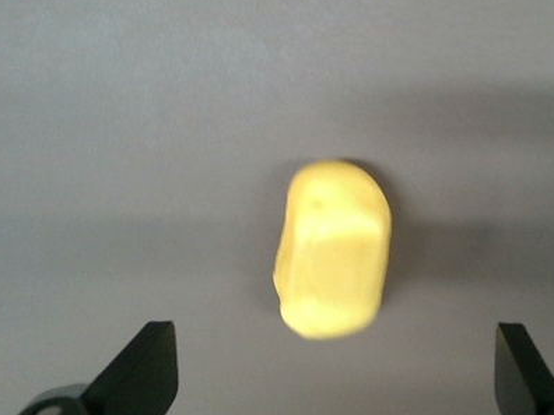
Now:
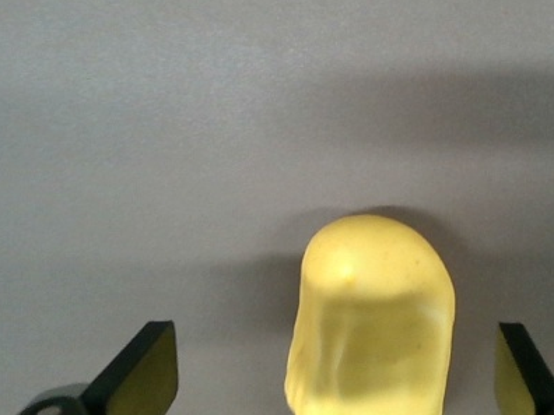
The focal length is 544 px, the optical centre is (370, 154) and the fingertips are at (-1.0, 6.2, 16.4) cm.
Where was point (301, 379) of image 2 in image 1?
[285, 269]
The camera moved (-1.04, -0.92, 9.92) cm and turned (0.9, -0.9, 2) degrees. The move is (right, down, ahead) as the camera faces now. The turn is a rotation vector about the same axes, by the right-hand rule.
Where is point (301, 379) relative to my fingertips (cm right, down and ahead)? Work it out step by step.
Same point in image 1: (285, 269)
Lens distortion: small
Without the rotation = (285, 269) rotated by (-0.9, 0.9, -2) degrees = (298, 280)
Disparity in y = 280 - 379 = -99 px
Pixels from centre = 280 - 154 = 126 px
Depth = (focal length × move down - pixels from centre × move ahead) / disparity = (544 × (-0.92) - 126 × 9.92) / (-99) = (-500.48 - 1249.92) / (-99) = -1750.4 / (-99) = 17.7 cm
Right of the camera = (x - centre x) × depth / focal length = (301 - 370) × 17.7 / 544 = -2.2 cm
Down from the camera = (y - centre y) × depth / focal length = (379 - 154) × 17.7 / 544 = 7.3 cm
From the fingertips = (right, down, depth) - fingertips = (-2.2, 7.3, 17.7) - (-1.0, 6.2, 16.4) = (-1.2, 1.1, 1.3) cm
Between the fingers? maybe
